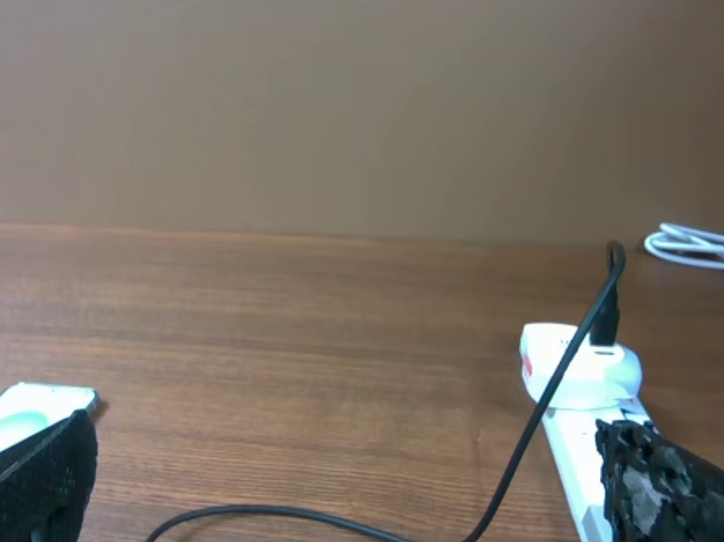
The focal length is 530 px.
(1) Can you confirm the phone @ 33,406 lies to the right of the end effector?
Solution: no
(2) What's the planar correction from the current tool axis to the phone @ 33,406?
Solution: left 21.8 cm; down 17.3 cm
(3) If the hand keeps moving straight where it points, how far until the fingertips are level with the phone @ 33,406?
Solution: around 20.7 cm
